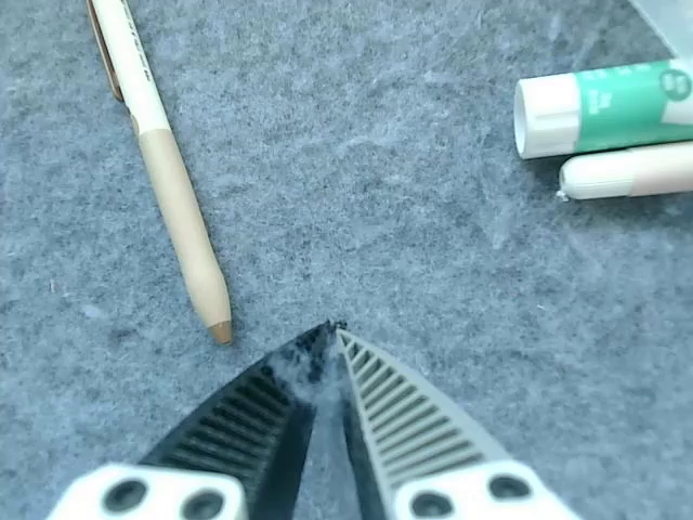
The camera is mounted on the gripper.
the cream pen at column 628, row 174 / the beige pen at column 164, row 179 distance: 12.3cm.
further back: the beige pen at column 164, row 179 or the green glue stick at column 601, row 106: The beige pen.
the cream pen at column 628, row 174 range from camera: 12.0cm.
